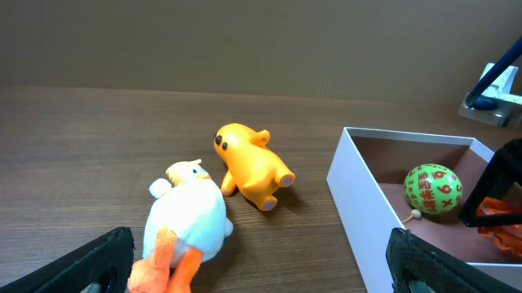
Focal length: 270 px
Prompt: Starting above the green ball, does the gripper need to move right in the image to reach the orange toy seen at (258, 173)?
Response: no

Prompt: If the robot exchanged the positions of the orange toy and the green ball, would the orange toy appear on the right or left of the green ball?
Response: right

